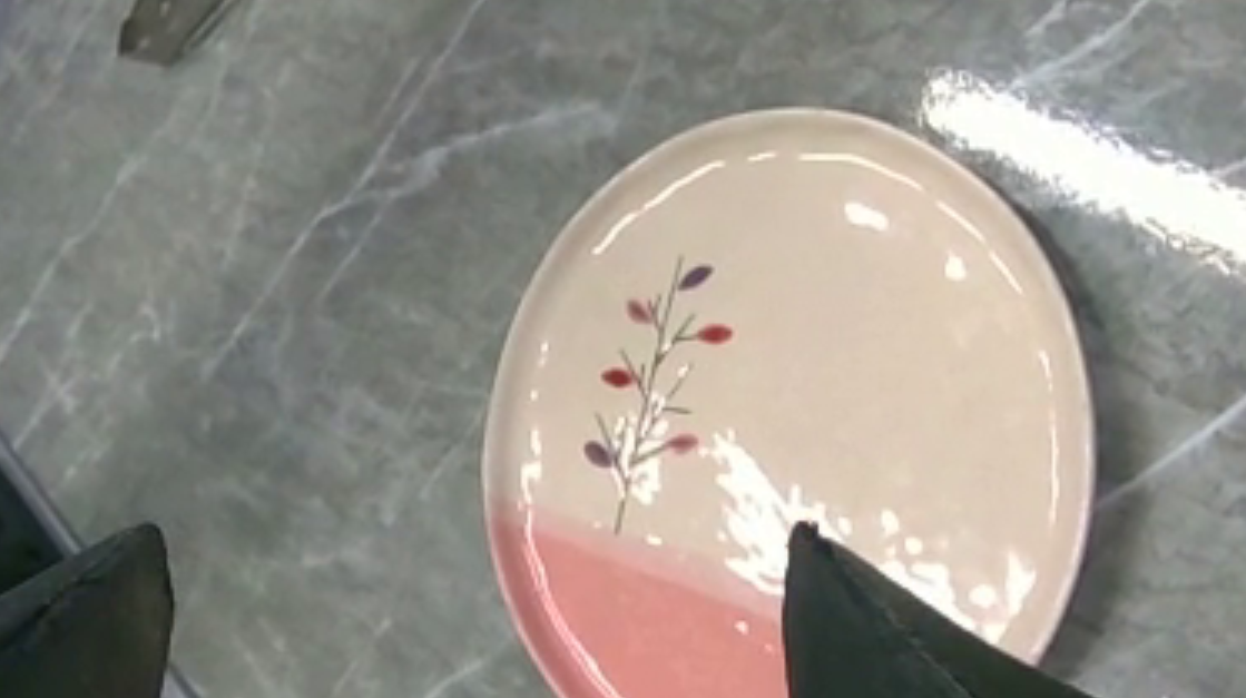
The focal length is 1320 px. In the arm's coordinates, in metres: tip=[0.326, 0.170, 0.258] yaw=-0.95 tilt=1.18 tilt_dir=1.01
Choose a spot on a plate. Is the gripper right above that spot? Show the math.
Plate: at (800, 322)
Spot straight below the gripper: (1157, 582)
Error right in the picture ≈ -0.094 m
Error up in the picture ≈ 0.078 m
Picture right, in the arm's axes = (cos(yaw), sin(yaw)) = (cos(-0.95), sin(-0.95)) = (0.582, -0.813)
Picture up, in the arm's axes = (-sin(yaw), cos(yaw)) = (0.813, 0.582)
Move = error right · picture right + error up · picture up = -0.094 · (0.582, -0.813) + 0.078 · (0.813, 0.582) = (0.009, 0.122) m
Target = tip + move = (0.326, 0.170) + (0.009, 0.122) = (0.335, 0.292) m
Distance to move = √(0.009² + 0.122²) = 0.122 m
Lined up (within 0.02 m)? 0.122 ≥ 0.02, so no
